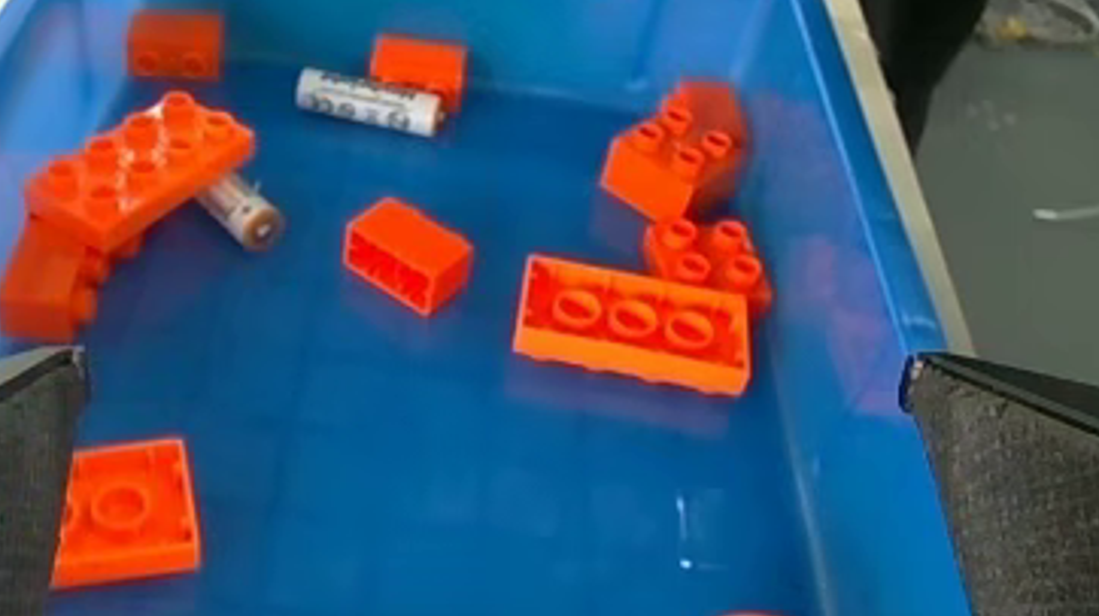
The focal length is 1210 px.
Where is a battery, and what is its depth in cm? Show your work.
Pixel: (332, 95)
Endpoints: (300, 88), (443, 118)
Span in pixels = √((443 - 300)² + (118 - 88)²) = 146 px
Real span ≈ 4.6 cm
Depth = focal length · real span / span in pixels = 1210 · 4.6 / 146 = 38.1 cm
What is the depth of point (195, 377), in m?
0.301
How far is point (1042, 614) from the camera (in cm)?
8.1
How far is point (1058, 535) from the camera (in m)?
0.080
